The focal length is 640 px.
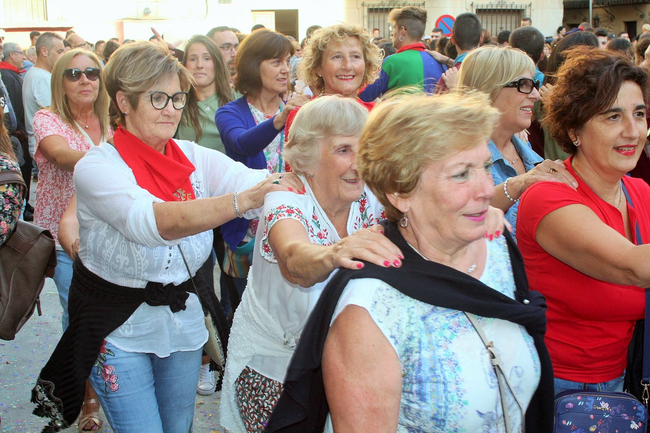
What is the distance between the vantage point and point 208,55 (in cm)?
520

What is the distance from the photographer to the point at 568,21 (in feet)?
114

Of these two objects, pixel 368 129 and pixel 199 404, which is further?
pixel 199 404

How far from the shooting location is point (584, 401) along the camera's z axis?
2283mm

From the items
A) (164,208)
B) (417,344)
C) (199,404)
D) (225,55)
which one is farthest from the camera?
(225,55)

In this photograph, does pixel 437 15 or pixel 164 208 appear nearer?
pixel 164 208

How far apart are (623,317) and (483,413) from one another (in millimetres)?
996

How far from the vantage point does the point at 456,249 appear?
191 centimetres

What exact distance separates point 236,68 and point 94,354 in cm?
241

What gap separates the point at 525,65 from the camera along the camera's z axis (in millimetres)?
3271

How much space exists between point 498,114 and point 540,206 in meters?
0.59

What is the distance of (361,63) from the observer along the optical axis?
4012 mm

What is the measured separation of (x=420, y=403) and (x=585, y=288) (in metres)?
1.01

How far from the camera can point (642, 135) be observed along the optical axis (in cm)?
262

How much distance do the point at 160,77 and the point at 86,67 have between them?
1588 millimetres

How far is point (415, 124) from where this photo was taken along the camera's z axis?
1791mm

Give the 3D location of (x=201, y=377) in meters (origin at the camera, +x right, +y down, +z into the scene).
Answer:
(-0.83, 1.08, 4.34)

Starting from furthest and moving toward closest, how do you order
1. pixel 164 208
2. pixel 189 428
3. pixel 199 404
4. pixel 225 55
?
1. pixel 225 55
2. pixel 199 404
3. pixel 189 428
4. pixel 164 208

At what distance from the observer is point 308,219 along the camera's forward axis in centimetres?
245

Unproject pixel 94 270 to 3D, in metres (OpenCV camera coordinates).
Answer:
(-0.94, 0.22, 2.63)

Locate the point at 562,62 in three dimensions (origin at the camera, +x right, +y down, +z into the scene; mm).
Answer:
(1944, -1261, 5281)

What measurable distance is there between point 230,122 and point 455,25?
3.42 metres

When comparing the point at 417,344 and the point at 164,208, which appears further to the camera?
the point at 164,208
